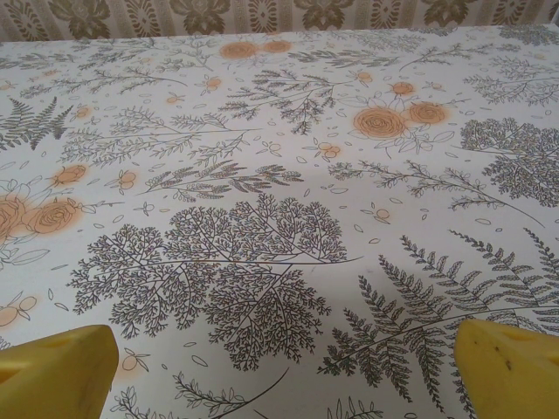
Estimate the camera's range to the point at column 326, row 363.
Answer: Somewhere near 6.1 in.
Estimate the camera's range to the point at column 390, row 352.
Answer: Somewhere near 6.2 in.
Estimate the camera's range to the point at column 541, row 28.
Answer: Somewhere near 14.3 in.
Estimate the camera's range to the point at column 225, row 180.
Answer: Somewhere near 9.3 in.
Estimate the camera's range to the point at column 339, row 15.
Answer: Somewhere near 15.5 in.
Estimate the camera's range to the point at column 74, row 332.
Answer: Somewhere near 3.3 in.
